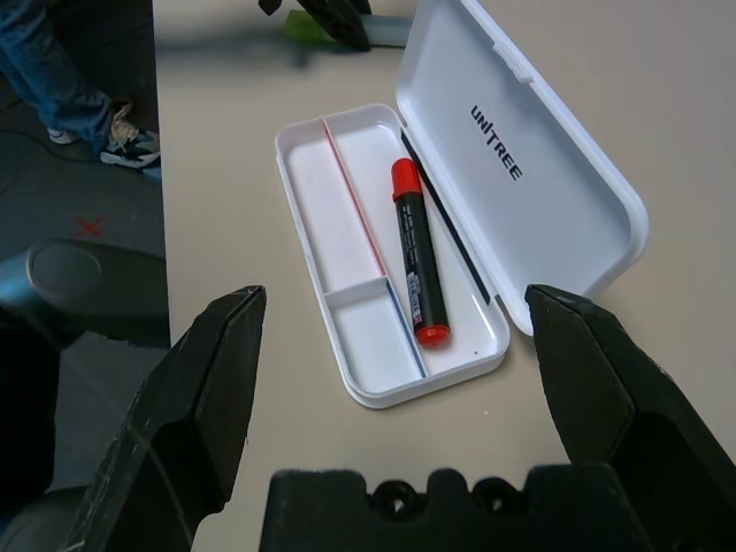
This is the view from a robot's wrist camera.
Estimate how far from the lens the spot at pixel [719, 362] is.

22.2 centimetres.

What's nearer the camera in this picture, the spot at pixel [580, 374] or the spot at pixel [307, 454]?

The spot at pixel [580, 374].

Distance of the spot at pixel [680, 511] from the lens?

6.9 centimetres.

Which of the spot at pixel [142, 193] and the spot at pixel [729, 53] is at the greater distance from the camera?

The spot at pixel [142, 193].

